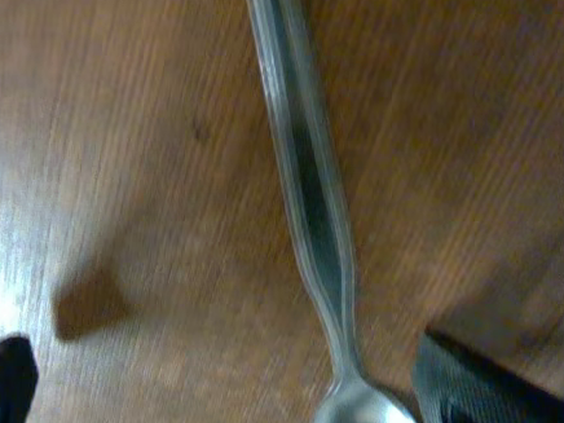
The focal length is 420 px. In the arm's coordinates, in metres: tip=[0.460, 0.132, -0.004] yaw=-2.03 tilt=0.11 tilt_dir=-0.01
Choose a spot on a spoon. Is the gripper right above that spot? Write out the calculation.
Spoon: pixel (360, 412)
Going straight down, the gripper lands at: (224, 340)
Error right in the picture ≈ 0.034 m
Error up in the picture ≈ -0.020 m
Picture right, in the arm's axes = (cos(yaw), sin(yaw)) = (cos(-2.03), sin(-2.03)) = (-0.443, -0.896)
Picture up, in the arm's axes = (-sin(yaw), cos(yaw)) = (0.896, -0.443)
Move = error right * picture right + error up * picture up = 0.034 * (-0.443, -0.896) + (-0.020) * (0.896, -0.443) = (-0.033, -0.022) m
New position = tip + move = (0.460, 0.132) + (-0.033, -0.022) = (0.427, 0.110) m
Distance to move = sqrt((-0.033)^2 + (-0.022)^2) = 0.040 m
Lined up (within 0.02 m)? 0.040 >= 0.02, so no
